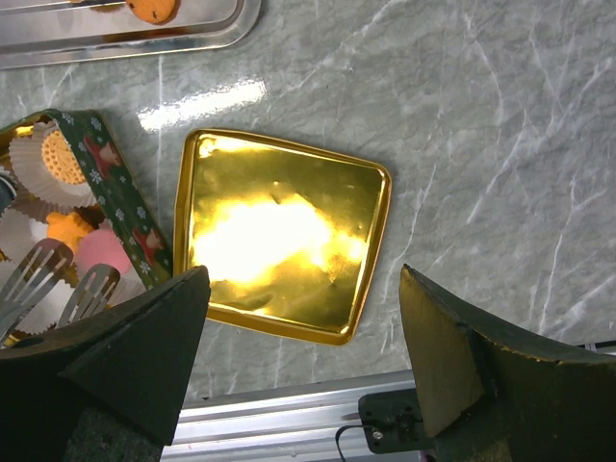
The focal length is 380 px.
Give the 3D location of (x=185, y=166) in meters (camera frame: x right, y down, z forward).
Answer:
(-0.112, -0.054, 0.324)

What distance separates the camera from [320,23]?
28.5 cm

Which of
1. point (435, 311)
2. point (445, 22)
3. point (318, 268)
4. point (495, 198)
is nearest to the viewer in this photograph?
point (435, 311)

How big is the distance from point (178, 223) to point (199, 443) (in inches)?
10.46

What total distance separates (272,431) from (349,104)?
348 mm

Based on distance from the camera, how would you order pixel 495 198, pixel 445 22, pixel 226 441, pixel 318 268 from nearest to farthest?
1. pixel 445 22
2. pixel 495 198
3. pixel 318 268
4. pixel 226 441

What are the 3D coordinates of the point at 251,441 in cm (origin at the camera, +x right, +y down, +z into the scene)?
(-7.1, 23.7, 42.0)

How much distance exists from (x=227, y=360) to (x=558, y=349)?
1.206 feet

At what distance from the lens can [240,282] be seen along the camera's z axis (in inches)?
14.11

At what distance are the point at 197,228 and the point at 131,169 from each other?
3.08 inches

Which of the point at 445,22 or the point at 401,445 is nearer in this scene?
the point at 445,22

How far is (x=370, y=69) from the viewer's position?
0.291 metres

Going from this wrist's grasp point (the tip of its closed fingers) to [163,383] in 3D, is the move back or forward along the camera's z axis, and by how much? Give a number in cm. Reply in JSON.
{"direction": "back", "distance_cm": 4.4}

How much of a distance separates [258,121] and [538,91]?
21.9 centimetres

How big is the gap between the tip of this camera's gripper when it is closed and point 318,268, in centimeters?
19.7

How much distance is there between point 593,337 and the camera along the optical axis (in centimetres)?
34.1

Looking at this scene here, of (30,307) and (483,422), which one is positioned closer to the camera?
(483,422)

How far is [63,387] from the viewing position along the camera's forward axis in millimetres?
65

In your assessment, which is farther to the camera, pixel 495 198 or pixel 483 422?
pixel 495 198

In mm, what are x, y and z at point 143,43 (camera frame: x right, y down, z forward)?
(-135, -146, 295)

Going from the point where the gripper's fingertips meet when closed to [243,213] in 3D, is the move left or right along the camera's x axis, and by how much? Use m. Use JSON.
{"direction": "left", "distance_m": 0.059}

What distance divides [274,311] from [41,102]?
278 millimetres

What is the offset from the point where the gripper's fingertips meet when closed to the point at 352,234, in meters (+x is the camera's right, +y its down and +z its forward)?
(0.038, -0.014, 0.183)

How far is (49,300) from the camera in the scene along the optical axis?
362 millimetres

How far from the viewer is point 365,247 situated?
334mm

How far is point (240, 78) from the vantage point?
0.304 meters

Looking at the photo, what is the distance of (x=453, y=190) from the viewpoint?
31.3 centimetres
